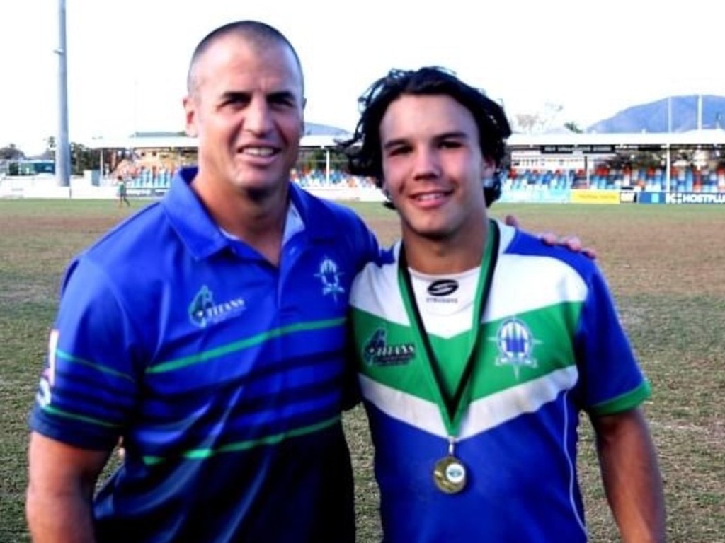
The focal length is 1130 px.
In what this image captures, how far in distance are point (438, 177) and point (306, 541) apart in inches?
39.2

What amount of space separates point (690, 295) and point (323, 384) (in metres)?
13.3

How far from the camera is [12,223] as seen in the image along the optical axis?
34562 mm

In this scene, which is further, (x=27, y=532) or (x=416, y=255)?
(x=27, y=532)

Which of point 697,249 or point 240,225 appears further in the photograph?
point 697,249

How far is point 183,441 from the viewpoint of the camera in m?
2.73

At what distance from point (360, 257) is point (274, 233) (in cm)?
36

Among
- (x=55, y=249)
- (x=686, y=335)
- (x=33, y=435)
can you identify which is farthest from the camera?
(x=55, y=249)

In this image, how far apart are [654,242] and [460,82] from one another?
24330mm

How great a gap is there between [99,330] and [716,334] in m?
10.3

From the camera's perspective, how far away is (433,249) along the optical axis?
289 centimetres

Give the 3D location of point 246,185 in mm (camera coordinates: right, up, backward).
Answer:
(-286, 213, -2803)

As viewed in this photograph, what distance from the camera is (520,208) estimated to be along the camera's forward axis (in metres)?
50.7

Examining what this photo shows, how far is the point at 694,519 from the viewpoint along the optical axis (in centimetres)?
596

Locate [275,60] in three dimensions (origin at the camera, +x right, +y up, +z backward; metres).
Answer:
(-0.22, 0.53, -2.82)

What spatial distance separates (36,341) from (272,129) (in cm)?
904

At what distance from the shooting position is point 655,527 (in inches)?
114

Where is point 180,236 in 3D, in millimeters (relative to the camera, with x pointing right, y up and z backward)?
(-442, 85, -2748)

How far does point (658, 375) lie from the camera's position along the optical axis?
967 centimetres

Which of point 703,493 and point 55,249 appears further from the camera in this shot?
point 55,249

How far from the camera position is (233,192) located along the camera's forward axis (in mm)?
2854

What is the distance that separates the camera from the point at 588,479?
6641 millimetres

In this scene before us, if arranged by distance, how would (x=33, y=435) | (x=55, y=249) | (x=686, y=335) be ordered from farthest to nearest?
(x=55, y=249), (x=686, y=335), (x=33, y=435)
